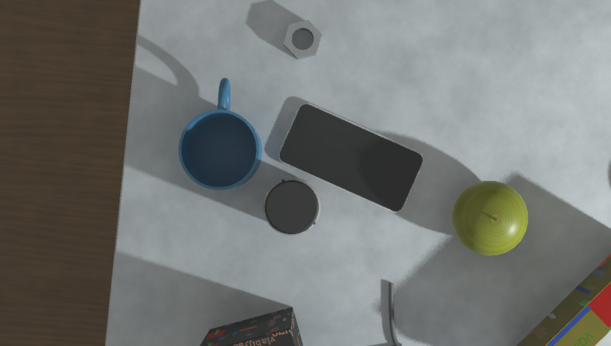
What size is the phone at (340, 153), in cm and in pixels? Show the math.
Physical size ≈ 15.4 cm
Edge pixels: (288, 130), (413, 185)
Apparent size = √((413 − 288)² + (185 − 130)²) = 137 px
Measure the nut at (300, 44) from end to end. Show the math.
Physical size ≈ 4.4 cm
Edge pixels: (296, 58), (308, 20)
Apparent size = √((308 − 296)² + (58 − 20)²) = 40 px
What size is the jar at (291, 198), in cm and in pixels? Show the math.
Physical size ≈ 5.9 cm
Edge pixels: (291, 177), (291, 235)
Apparent size = 235 − 177 = 58 px
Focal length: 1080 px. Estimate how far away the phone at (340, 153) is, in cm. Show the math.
Depth = focal length × physical size ÷ apparent size = 1080 × 15.4 ÷ 137 = 121.4 cm
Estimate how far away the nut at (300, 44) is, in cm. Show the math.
Depth = focal length × physical size ÷ apparent size = 1080 × 4.4 ÷ 40 = 118.8 cm
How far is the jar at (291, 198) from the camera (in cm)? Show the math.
Depth = focal length × physical size ÷ apparent size = 1080 × 5.9 ÷ 58 = 109.9 cm
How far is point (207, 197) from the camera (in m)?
1.229
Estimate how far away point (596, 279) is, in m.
1.190
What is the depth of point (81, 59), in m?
2.100
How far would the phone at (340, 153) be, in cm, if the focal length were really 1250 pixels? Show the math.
Depth = focal length × physical size ÷ apparent size = 1250 × 15.4 ÷ 137 = 140.5 cm
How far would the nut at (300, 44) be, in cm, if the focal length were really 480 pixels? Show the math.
Depth = focal length × physical size ÷ apparent size = 480 × 4.4 ÷ 40 = 52.8 cm
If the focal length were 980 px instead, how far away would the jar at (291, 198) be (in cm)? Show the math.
Depth = focal length × physical size ÷ apparent size = 980 × 5.9 ÷ 58 = 99.7 cm
